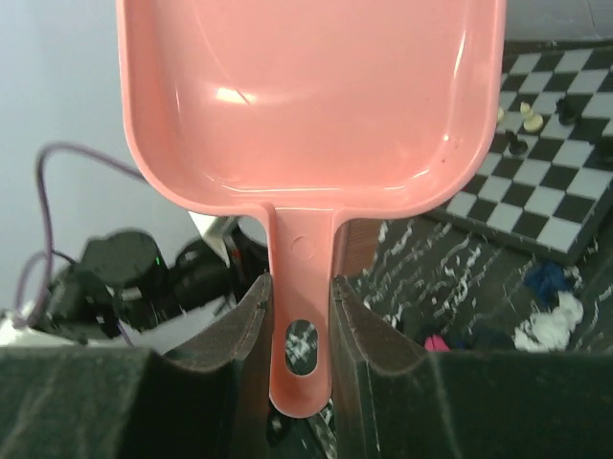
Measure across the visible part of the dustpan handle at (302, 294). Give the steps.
Physical size ≈ 7.9 cm
Opposite edges: (302, 209), (302, 417)
Size in the image = 417 - 209 = 208 px
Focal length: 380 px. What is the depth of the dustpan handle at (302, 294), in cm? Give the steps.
Depth = focal length * physical size / size in the image = 380 * 7.9 / 208 = 14.4 cm
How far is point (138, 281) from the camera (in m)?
0.330
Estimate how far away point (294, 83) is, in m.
0.152
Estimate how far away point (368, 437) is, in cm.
6.5
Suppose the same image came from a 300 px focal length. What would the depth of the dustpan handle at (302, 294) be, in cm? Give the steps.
Depth = focal length * physical size / size in the image = 300 * 7.9 / 208 = 11.4 cm
